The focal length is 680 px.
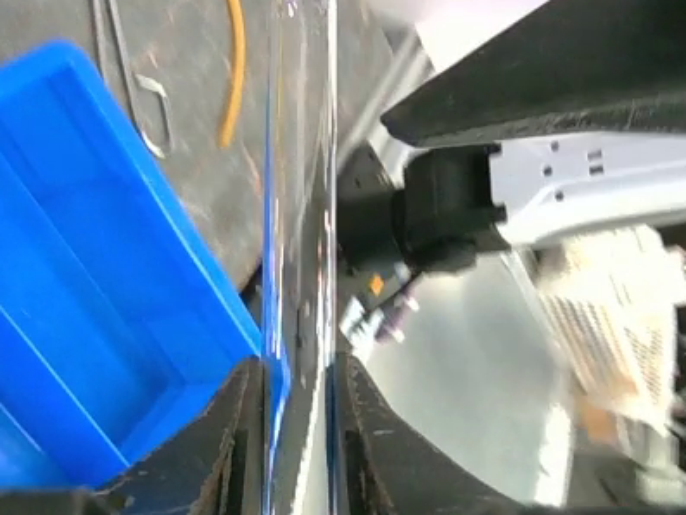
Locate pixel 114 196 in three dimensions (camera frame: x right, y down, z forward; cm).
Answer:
(-10.9, -2.9, 31.8)

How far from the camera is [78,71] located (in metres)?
0.284

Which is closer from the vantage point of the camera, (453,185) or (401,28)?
(453,185)

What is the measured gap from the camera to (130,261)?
344mm

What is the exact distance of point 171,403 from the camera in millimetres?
375

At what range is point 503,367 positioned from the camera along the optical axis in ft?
2.652

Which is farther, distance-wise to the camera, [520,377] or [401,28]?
[520,377]

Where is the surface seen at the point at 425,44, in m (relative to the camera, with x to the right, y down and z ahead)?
(0.091, -0.238, 0.772)

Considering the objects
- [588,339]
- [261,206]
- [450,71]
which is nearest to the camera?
[450,71]

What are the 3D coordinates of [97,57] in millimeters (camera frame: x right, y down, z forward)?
(-146, -118, 399)

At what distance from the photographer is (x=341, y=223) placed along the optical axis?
0.541m

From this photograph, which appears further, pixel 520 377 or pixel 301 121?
pixel 520 377

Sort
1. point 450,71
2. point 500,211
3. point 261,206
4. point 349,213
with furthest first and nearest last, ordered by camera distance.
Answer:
point 349,213 → point 261,206 → point 500,211 → point 450,71

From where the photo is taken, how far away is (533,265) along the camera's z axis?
0.933 m

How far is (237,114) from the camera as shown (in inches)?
19.46

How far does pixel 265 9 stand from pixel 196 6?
8.2 centimetres

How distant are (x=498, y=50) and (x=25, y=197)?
267 mm

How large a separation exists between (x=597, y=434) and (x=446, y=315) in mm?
504

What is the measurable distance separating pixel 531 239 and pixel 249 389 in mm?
379

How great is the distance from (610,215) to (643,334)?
702 millimetres

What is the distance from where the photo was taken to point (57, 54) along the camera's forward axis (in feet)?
0.910

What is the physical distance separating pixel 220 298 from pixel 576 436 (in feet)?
2.634

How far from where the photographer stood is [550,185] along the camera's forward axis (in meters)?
0.442
